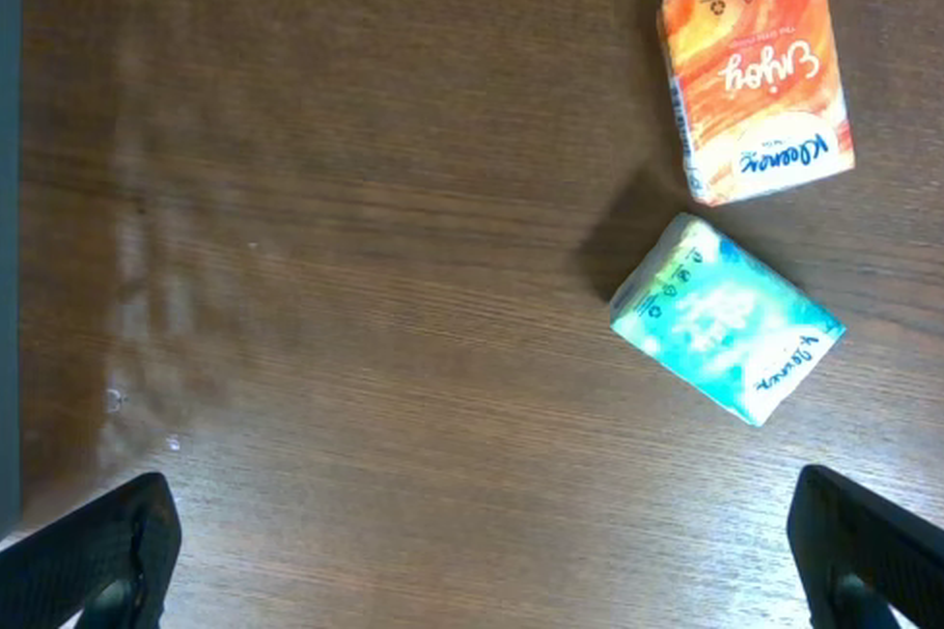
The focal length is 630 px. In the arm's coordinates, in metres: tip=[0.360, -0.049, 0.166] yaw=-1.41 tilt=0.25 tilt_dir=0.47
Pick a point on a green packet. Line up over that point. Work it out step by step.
Green packet: at (707, 309)
Where the gripper would land: (519, 273)
Offset right in the image ~ 0.071 m
Offset up in the image ~ -0.006 m
Image right, in the arm's axes = (cos(yaw), sin(yaw)) = (cos(-1.41), sin(-1.41)) = (0.160, -0.987)
Image up, in the arm's axes = (-sin(yaw), cos(yaw)) = (0.987, 0.160)
Move = offset right * image right + offset up * image up = 0.071 * (0.160, -0.987) + (-0.006) * (0.987, 0.160) = (0.005, -0.071) m
New position = tip + move = (0.360, -0.049) + (0.005, -0.071) = (0.365, -0.120) m
Length of the move = sqrt(0.005**2 + (-0.071)**2) = 0.071 m
Lined up before moving (within 0.02 m)? 0.071 >= 0.02, so no
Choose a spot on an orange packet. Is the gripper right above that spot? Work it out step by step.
Orange packet: at (746, 29)
Where the gripper would land: (519, 273)
Offset right in the image ~ 0.076 m
Offset up in the image ~ 0.092 m
Image right, in the arm's axes = (cos(yaw), sin(yaw)) = (cos(-1.41), sin(-1.41)) = (0.160, -0.987)
Image up, in the arm's axes = (-sin(yaw), cos(yaw)) = (0.987, 0.160)
Move = offset right * image right + offset up * image up = 0.076 * (0.160, -0.987) + 0.092 * (0.987, 0.160) = (0.103, -0.060) m
New position = tip + move = (0.360, -0.049) + (0.103, -0.060) = (0.463, -0.109) m
Length of the move = sqrt(0.103**2 + (-0.060)**2) = 0.119 m
Lined up (within 0.02 m)? 0.119 >= 0.02, so no
